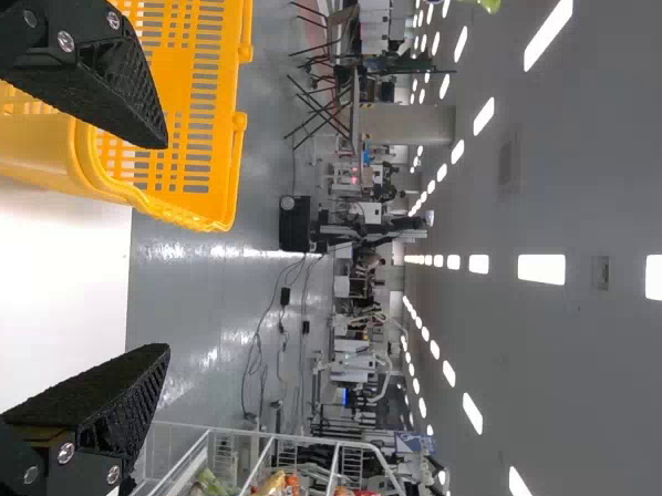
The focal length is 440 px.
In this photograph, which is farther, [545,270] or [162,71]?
[545,270]

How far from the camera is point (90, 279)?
0.56 meters

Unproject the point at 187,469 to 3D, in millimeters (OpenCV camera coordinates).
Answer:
(-528, 822, 1612)

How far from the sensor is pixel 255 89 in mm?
3627

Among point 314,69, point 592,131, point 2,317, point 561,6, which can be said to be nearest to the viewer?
point 2,317

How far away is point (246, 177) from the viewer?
3462 mm

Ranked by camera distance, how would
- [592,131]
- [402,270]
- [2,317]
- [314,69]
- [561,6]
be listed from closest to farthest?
[2,317]
[592,131]
[561,6]
[314,69]
[402,270]

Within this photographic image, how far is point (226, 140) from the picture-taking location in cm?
49.9

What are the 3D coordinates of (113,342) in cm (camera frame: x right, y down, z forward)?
(-30.7, 13.4, 61.8)

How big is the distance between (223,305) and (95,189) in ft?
9.46

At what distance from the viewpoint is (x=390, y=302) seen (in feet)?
30.00

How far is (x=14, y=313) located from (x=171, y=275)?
6.261ft

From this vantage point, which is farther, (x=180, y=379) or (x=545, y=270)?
(x=545, y=270)

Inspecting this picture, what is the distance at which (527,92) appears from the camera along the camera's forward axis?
487.6 cm

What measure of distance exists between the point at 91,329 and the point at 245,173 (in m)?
3.00

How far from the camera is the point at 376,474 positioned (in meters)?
3.82

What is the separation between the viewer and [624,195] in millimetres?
2957

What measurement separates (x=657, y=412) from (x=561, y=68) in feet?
10.05

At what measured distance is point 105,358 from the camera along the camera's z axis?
60.1cm

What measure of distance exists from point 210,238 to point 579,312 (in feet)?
9.70

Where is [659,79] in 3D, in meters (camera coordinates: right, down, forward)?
(2.035, -1.050, 2.643)

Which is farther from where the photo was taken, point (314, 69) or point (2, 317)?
point (314, 69)

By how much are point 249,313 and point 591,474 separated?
115.10 inches
